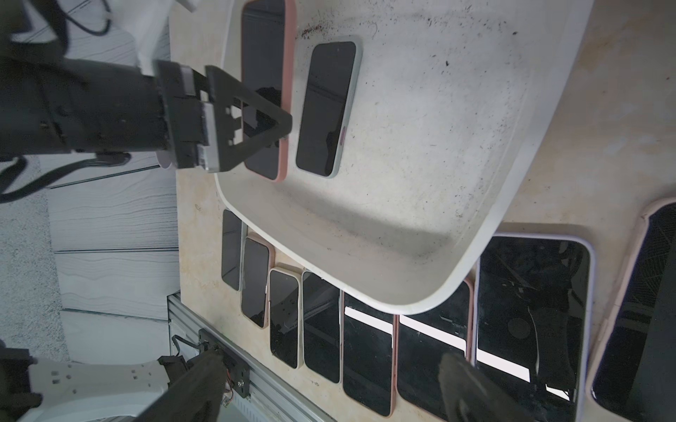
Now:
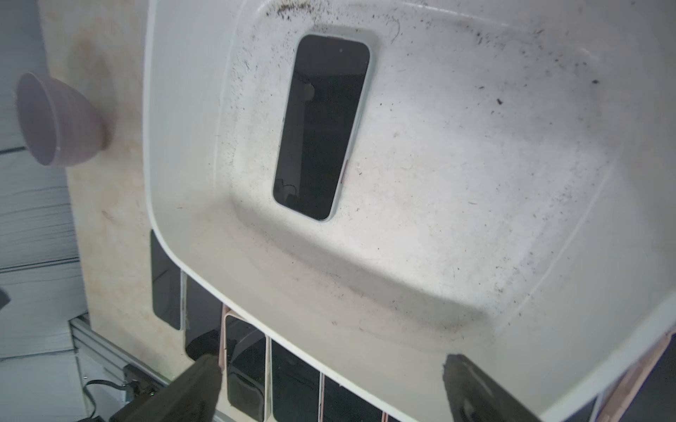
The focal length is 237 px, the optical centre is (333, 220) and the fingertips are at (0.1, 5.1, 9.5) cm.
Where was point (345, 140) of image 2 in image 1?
[342, 111]
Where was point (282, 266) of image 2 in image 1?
[302, 218]
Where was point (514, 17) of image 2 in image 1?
[450, 1]
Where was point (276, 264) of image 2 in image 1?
[298, 216]
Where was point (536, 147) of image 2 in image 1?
[477, 92]
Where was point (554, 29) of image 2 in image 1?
[478, 3]
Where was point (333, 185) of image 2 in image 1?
[334, 147]
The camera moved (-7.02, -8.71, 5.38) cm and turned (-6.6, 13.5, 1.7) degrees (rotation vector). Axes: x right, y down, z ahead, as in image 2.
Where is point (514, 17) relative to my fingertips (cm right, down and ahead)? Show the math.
In image 1: (450, 1)
Lens distortion: small
Without the rotation = (450, 1) rotated by (6.6, -13.5, -1.7) degrees = (389, -36)
Disparity in x = 389 - 514 = -125 px
Pixels from centre = 389 - 333 = 56 px
Depth = (focal length * move right - pixels from centre * move ahead) / disparity = (237 * (-7.02) - 56 * 5.38) / (-125) = (-1663.74 - 301.28) / (-125) = -1965.02 / (-125) = 15.7 cm
Right of the camera ≈ 12.0 cm
Down from the camera ≈ -12.6 cm
From the fingertips = (right, down, depth) - fingertips = (12.0, -12.6, 15.7) - (0.1, 5.1, 9.5) = (11.9, -17.7, 6.2) cm
Between the fingers? no
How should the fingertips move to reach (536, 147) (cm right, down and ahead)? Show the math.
In image 1: (477, 92)
Lens distortion: small
Without the rotation = (477, 92) rotated by (6.6, -13.5, -1.7) degrees = (412, 67)
Disparity in x = 412 - 536 = -124 px
Pixels from centre = 412 - 333 = 79 px
Depth = (focal length * move right - pixels from centre * move ahead) / disparity = (237 * (-7.02) - 79 * 5.38) / (-124) = (-1663.74 - 425.02) / (-124) = -2088.76 / (-124) = 16.8 cm
Right of the camera ≈ 14.4 cm
Down from the camera ≈ -4.9 cm
From the fingertips = (right, down, depth) - fingertips = (14.4, -4.9, 16.8) - (0.1, 5.1, 9.5) = (14.3, -10.0, 7.3) cm
Between the fingers? no
